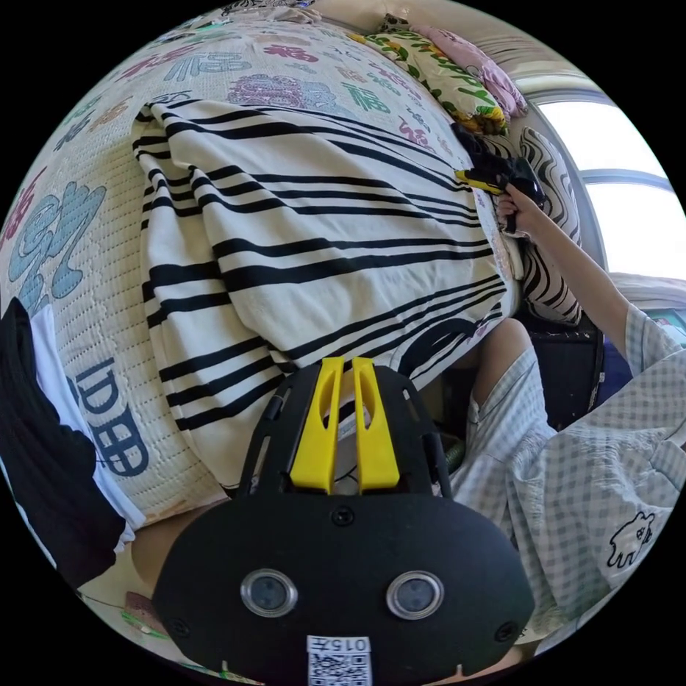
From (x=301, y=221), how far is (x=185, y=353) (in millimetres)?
129

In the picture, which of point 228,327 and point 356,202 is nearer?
point 228,327

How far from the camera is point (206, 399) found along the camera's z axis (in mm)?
114

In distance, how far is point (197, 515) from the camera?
4.51 inches

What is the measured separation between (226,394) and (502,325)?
0.691 meters

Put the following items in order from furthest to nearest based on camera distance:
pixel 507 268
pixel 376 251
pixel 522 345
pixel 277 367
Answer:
1. pixel 507 268
2. pixel 522 345
3. pixel 376 251
4. pixel 277 367

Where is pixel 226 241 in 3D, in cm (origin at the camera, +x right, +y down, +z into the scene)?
(-8.0, -7.0, 11.9)

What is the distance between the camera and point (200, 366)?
0.114 metres

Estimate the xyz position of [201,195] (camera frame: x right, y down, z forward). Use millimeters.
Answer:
(-102, -108, 107)

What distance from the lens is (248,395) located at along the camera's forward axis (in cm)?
13.7

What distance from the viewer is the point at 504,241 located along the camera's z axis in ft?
1.982

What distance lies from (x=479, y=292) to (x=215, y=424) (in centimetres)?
45.9

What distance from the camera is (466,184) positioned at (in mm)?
347

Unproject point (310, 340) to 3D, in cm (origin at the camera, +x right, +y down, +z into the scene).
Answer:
(-2.5, -0.2, 16.2)

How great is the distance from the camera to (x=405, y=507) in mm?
44

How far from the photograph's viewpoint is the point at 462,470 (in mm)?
303

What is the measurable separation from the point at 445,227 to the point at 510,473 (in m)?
0.436

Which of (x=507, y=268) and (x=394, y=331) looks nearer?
(x=394, y=331)

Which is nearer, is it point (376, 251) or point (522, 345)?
point (376, 251)

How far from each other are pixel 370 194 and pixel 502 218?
2.603 feet

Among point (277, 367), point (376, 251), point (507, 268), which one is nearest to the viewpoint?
point (277, 367)

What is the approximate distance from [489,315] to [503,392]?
187mm

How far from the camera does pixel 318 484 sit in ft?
0.190
